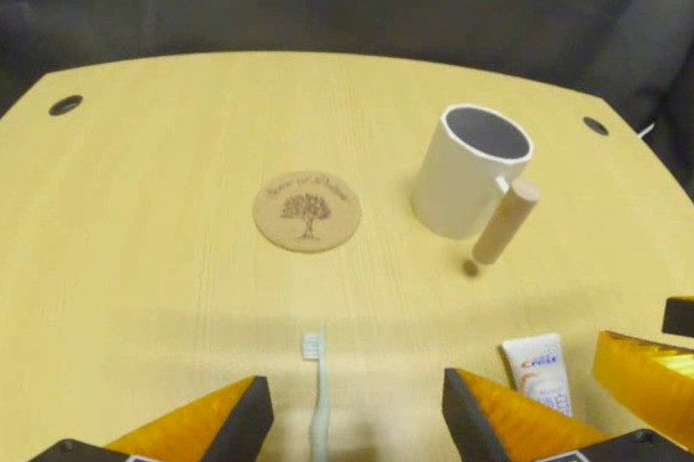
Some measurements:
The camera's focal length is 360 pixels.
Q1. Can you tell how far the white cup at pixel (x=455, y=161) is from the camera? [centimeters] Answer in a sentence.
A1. The distance between the lens and the white cup at pixel (x=455, y=161) is 27.0 cm.

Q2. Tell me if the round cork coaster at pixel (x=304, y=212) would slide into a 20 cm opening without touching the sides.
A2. yes

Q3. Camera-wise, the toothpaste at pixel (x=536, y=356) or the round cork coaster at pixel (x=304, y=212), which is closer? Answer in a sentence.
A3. Between the toothpaste at pixel (x=536, y=356) and the round cork coaster at pixel (x=304, y=212), the one that comes first in depth is the toothpaste.

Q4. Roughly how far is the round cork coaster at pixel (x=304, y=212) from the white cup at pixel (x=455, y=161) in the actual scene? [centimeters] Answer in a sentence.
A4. A string stretched from the round cork coaster at pixel (x=304, y=212) to the white cup at pixel (x=455, y=161) would measure 13.5 cm.

